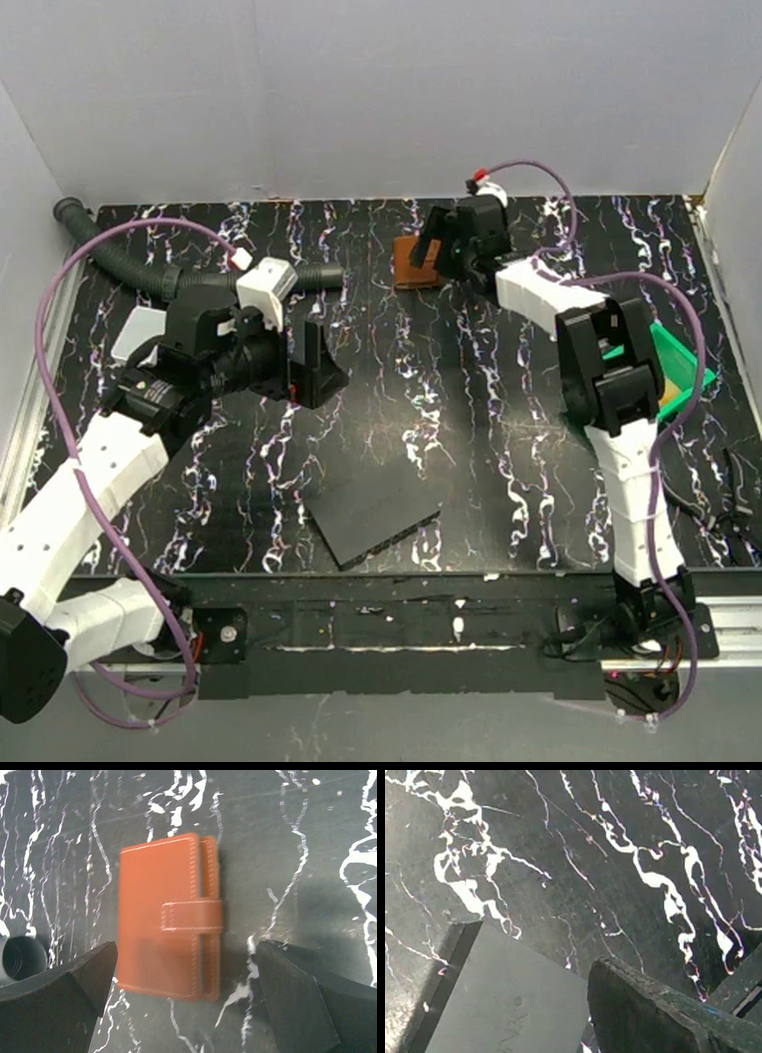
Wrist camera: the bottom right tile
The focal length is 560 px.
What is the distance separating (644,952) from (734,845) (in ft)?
0.47

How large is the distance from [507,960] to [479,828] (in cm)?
9.6

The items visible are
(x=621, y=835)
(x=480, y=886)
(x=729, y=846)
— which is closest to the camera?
(x=480, y=886)

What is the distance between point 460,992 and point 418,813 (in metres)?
0.12

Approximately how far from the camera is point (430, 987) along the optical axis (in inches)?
13.90

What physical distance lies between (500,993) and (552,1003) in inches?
1.57

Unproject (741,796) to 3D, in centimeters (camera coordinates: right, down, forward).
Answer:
(14.3, -10.3, 54.3)

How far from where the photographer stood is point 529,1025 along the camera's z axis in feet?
1.20

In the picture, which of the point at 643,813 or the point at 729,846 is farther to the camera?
the point at 729,846

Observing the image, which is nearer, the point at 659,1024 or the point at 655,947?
the point at 659,1024

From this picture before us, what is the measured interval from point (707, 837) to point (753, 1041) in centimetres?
43.1

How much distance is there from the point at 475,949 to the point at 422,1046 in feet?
0.22

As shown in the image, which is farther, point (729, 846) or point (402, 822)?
point (729, 846)

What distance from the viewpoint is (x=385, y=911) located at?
1.116 feet

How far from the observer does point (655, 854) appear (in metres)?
0.48

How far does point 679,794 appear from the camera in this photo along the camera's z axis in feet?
1.64

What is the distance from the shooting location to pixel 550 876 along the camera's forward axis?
1.366 feet

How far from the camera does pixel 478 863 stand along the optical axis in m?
0.38

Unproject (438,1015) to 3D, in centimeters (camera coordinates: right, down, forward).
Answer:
(-8.1, 6.3, 33.2)

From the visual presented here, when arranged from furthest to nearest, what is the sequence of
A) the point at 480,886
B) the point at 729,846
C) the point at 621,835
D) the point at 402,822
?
the point at 729,846 → the point at 621,835 → the point at 480,886 → the point at 402,822

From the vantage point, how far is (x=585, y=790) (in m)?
0.45

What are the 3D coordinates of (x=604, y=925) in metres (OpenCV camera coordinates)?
(0.021, 0.010, 0.439)

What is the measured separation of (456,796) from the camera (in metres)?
0.38
